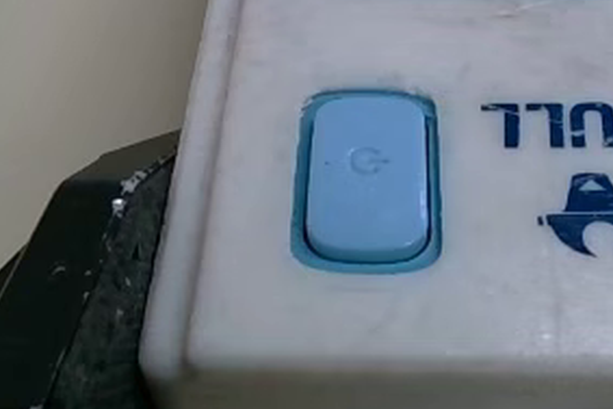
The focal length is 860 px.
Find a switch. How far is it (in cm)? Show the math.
Location: (369, 152)
Opposite edges: (308, 178), (427, 178)
Span in pixels = 427 - 308 = 119 px
Physical span ≈ 1.0 cm
Distance from the camera = focal length × physical span / span in pixels = 860 × 1.0 / 119 = 7.2 cm
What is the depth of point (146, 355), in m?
0.068
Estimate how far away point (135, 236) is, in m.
0.072
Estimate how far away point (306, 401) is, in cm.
6.7
